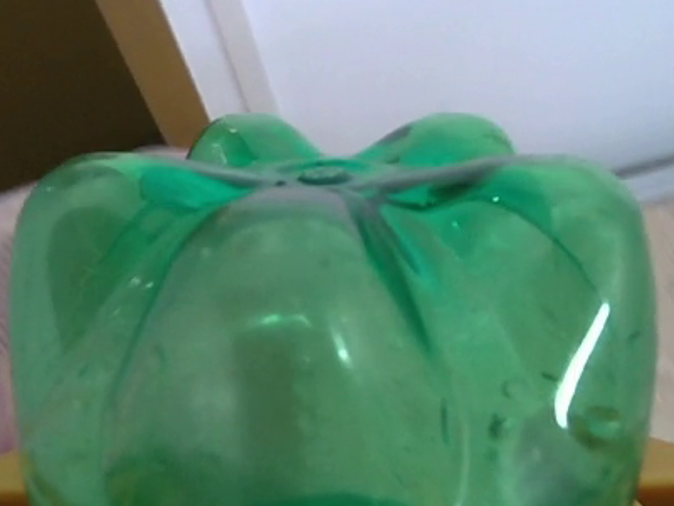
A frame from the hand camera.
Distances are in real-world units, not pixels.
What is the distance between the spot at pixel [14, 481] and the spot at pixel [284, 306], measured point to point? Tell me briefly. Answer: 41 millimetres
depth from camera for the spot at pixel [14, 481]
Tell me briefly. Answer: It's about 74 millimetres away.
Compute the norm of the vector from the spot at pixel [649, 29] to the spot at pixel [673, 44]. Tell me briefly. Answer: approx 37 millimetres
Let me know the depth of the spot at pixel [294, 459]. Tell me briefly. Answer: It's roughly 56 millimetres from the lens.
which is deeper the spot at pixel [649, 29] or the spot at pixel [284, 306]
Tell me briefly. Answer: The spot at pixel [649, 29] is the more distant one.
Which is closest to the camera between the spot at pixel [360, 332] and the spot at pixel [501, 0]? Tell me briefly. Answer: the spot at pixel [360, 332]
